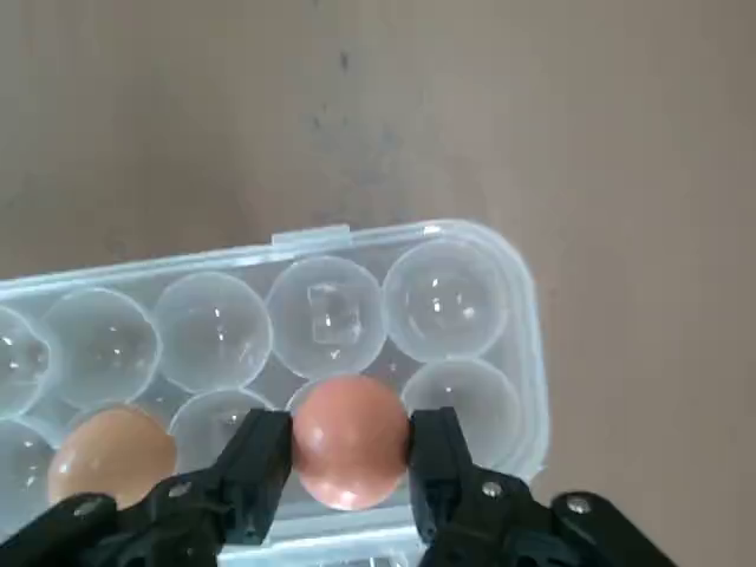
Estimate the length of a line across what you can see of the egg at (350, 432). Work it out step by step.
Physical size: about 3.7 cm
Endpoints: (350, 376), (350, 509)
Size in the image = 509 - 376 = 133 px
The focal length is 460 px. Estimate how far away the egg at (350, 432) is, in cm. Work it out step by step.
Distance from the camera = focal length * physical size / size in the image = 460 * 3.7 / 133 = 12.8 cm
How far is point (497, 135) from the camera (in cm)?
20.7
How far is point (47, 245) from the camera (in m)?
0.212
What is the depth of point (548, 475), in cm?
21.1
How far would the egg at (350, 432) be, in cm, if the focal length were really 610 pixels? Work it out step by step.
Distance from the camera = focal length * physical size / size in the image = 610 * 3.7 / 133 = 17.0 cm
